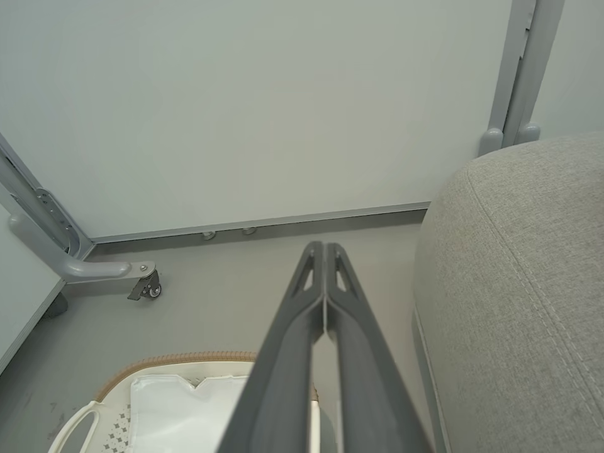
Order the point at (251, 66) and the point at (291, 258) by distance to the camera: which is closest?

the point at (251, 66)

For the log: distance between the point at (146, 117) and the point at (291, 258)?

approx. 412 mm

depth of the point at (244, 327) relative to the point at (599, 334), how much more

approx. 441 mm

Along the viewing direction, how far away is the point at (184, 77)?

approx. 532 mm

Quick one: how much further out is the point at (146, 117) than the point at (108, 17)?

approx. 106 mm

